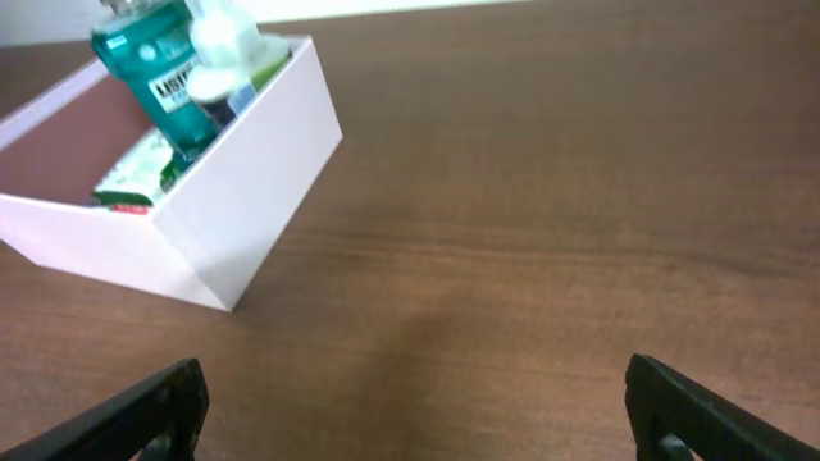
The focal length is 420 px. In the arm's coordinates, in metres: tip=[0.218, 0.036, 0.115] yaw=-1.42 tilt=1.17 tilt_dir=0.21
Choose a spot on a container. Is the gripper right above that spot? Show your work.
Container: pixel (183, 254)
Where the gripper would land: below the picture
Error right in the picture ≈ -0.134 m
Error up in the picture ≈ 0.104 m
Picture right, in the arm's axes = (cos(yaw), sin(yaw)) = (cos(-1.42), sin(-1.42)) = (0.150, -0.989)
Picture up, in the arm's axes = (-sin(yaw), cos(yaw)) = (0.989, 0.150)
Move = error right × picture right + error up × picture up = -0.134 × (0.150, -0.989) + 0.104 × (0.989, 0.150) = (0.083, 0.148) m
Goal = tip + move = (0.218, 0.036) + (0.083, 0.148) = (0.301, 0.184) m
Distance to move = √(0.083² + 0.148²) = 0.170 m
Lined up (within 0.02 m)? 0.170 ≥ 0.02, so no
